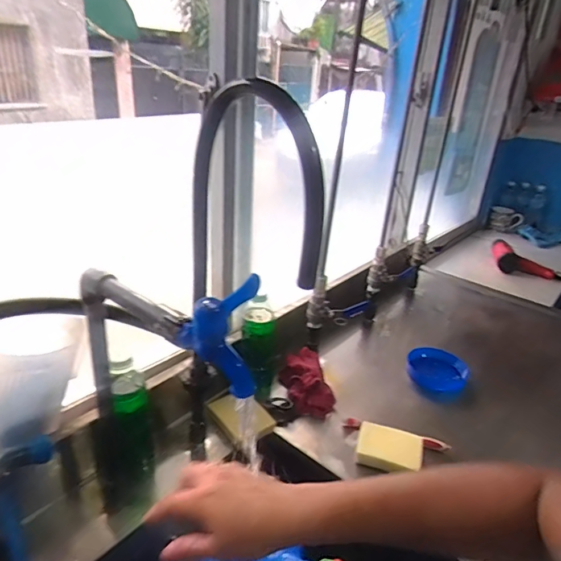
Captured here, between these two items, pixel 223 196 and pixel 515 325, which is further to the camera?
pixel 515 325

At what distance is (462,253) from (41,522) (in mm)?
1513

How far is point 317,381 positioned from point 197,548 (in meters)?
0.467

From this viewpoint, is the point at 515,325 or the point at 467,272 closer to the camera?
the point at 515,325

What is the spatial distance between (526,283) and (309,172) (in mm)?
1361

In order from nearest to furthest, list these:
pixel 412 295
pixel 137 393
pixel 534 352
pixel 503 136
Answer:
pixel 137 393, pixel 534 352, pixel 412 295, pixel 503 136

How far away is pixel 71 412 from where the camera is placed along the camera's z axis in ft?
2.165

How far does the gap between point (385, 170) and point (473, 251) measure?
66.7 centimetres

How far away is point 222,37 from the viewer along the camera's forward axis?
706 mm

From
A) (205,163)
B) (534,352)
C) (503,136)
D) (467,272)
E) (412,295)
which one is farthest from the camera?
(503,136)

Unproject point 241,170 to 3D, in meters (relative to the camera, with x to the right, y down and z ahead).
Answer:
(-0.073, -0.206, 0.844)

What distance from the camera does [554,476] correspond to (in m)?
0.364

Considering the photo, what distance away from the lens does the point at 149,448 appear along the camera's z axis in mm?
686

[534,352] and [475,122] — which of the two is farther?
[475,122]

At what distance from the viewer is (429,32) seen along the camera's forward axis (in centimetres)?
109.4

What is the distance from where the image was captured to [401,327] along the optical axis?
1261mm

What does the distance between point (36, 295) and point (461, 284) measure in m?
1.143

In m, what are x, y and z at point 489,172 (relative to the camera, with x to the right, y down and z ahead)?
(0.856, -0.442, 1.846)

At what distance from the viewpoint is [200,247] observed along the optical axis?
58.5cm

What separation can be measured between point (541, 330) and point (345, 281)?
0.511 meters

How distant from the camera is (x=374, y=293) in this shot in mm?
1084

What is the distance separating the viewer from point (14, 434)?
566mm

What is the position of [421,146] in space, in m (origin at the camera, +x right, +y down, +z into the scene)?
(0.388, -0.369, 1.240)
